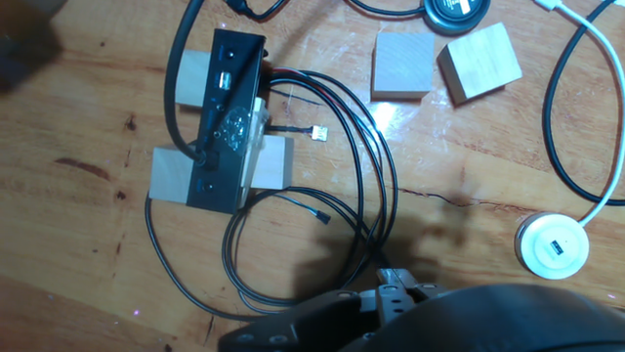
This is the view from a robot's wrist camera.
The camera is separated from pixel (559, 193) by 41.8cm.
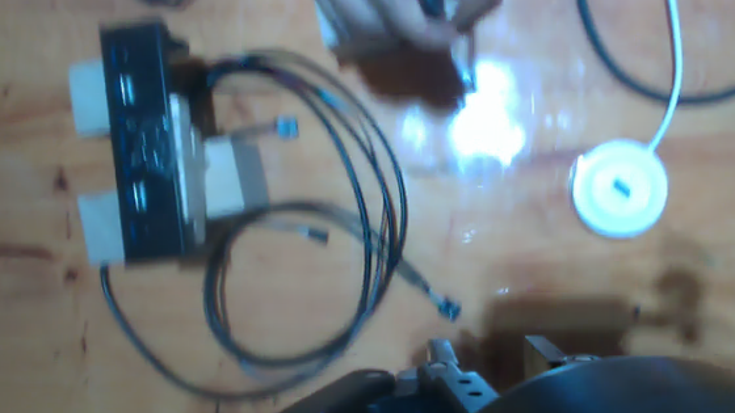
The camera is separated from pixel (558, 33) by 41.5cm.
